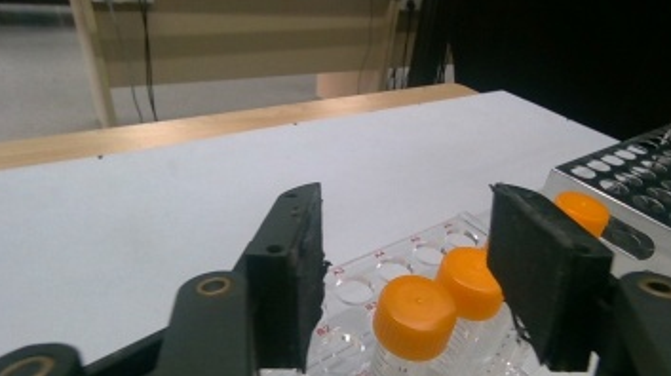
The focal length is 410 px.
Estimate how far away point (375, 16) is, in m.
1.781
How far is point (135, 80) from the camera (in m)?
1.402
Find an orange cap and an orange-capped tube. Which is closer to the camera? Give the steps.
Orange cap: pixel (417, 312), depth: about 10.4 cm
Orange-capped tube: pixel (588, 211), depth: about 15.8 cm
Depths: 10.4 < 15.8
Answer: orange cap
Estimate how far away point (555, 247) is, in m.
0.074
